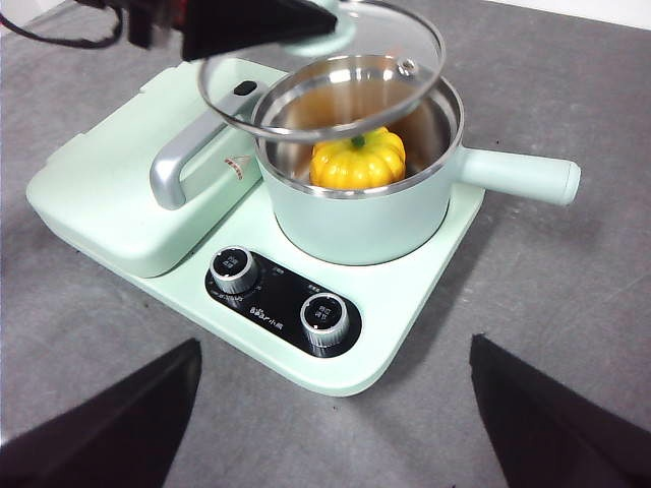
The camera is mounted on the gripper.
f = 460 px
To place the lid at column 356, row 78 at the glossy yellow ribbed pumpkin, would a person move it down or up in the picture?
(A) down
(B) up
(A) down
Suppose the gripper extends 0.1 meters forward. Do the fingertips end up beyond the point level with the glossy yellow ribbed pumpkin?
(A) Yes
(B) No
(B) No
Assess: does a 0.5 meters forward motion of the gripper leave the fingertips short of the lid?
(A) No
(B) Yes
(A) No
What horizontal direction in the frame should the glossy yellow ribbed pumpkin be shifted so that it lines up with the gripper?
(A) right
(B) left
(B) left
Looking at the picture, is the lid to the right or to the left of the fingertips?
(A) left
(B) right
(B) right
